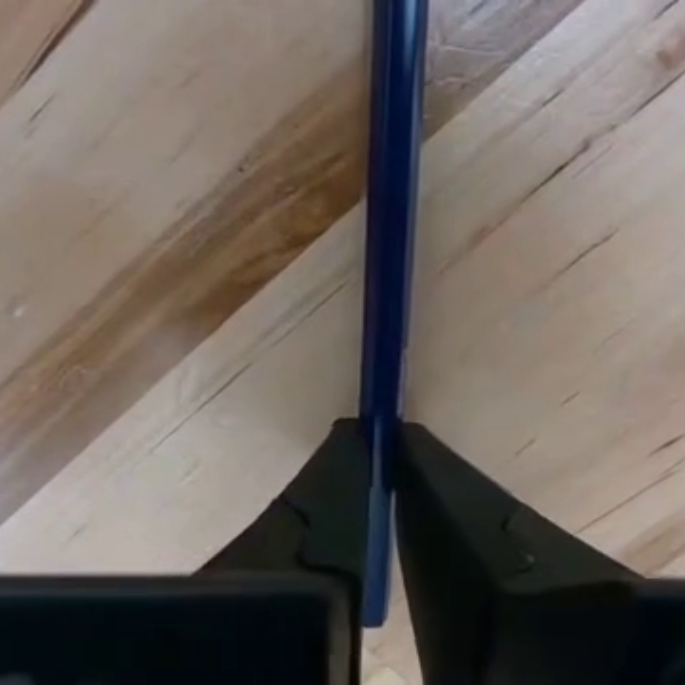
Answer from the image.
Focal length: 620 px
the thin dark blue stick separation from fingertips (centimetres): 7
